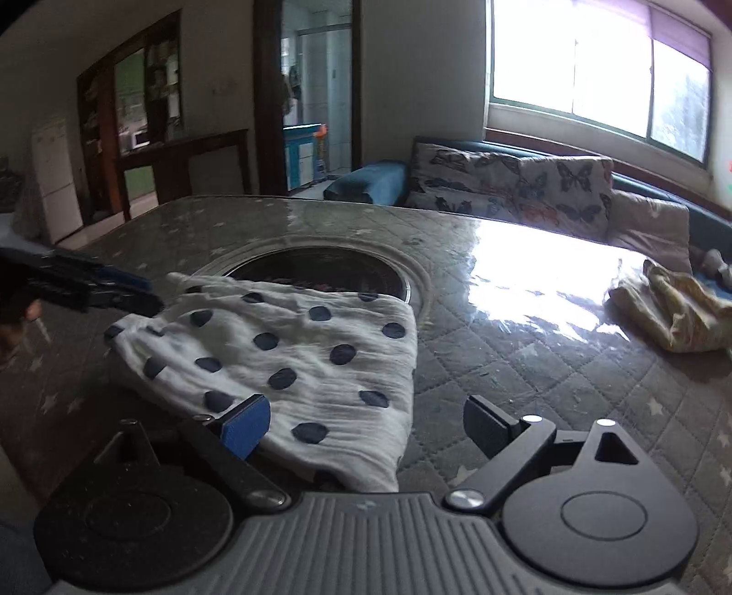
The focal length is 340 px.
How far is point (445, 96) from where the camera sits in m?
1.689

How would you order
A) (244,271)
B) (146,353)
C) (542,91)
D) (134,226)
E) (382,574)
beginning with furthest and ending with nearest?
1. (542,91)
2. (134,226)
3. (244,271)
4. (146,353)
5. (382,574)

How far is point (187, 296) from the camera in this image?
0.910 ft

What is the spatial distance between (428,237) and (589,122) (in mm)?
2532

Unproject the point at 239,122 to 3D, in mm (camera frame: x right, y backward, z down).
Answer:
(-979, -2187, -1523)

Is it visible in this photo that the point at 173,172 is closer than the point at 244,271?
No

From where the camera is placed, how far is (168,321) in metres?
0.261

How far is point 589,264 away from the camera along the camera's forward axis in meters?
0.457

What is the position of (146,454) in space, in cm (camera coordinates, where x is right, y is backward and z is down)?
(-5.2, -6.4, 3.2)

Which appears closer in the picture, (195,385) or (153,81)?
(195,385)

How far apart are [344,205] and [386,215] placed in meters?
0.106

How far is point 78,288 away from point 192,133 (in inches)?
116.75

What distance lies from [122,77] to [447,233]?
488.7 centimetres

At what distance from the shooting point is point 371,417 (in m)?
0.191

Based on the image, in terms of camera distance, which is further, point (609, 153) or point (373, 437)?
point (609, 153)

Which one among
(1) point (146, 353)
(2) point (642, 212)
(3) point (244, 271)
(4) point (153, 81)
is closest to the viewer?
(1) point (146, 353)

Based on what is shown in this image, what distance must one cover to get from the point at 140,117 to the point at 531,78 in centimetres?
477.6

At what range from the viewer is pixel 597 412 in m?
0.225

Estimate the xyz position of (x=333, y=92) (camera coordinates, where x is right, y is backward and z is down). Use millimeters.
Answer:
(-422, -3667, -2921)

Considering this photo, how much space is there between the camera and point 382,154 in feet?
6.571

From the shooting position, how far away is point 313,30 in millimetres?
2999

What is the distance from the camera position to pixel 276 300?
289mm

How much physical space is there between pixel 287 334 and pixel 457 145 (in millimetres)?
1862
